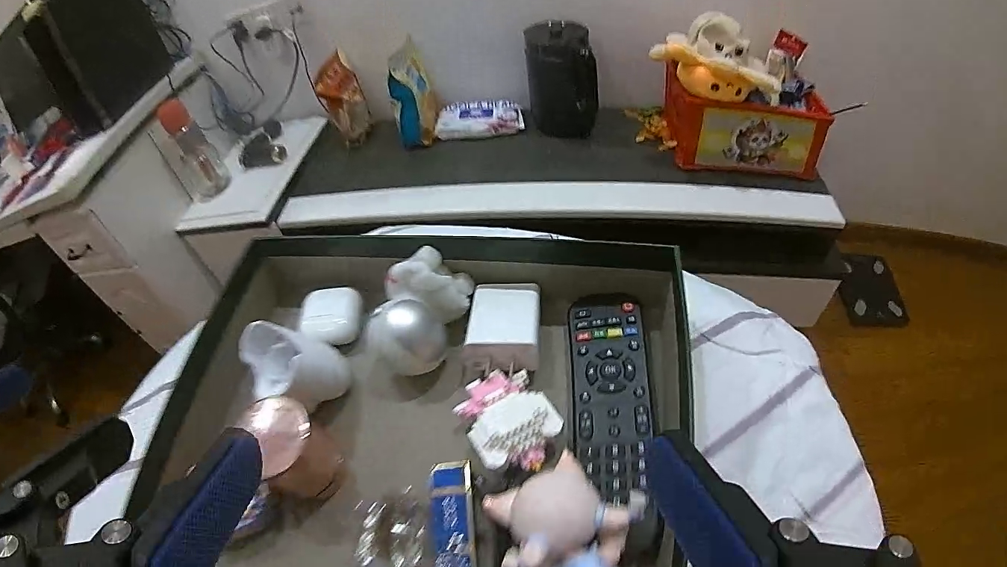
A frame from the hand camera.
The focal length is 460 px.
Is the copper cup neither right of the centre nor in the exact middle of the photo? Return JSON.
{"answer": "yes"}
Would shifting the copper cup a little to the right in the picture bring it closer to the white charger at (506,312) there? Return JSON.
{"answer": "yes"}
